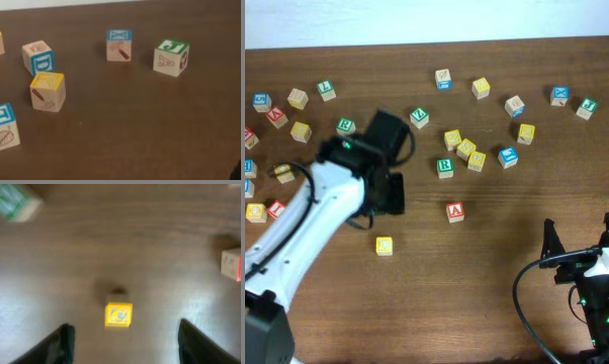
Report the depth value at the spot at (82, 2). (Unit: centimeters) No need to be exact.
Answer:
Estimated at 62 cm.
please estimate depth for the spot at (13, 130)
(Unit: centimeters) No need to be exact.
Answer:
Estimated at 33 cm.
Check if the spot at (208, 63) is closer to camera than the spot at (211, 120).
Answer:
no
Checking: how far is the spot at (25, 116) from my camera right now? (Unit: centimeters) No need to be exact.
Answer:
That's 37 cm.
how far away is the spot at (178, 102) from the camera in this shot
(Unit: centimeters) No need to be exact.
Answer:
Looks like 40 cm.
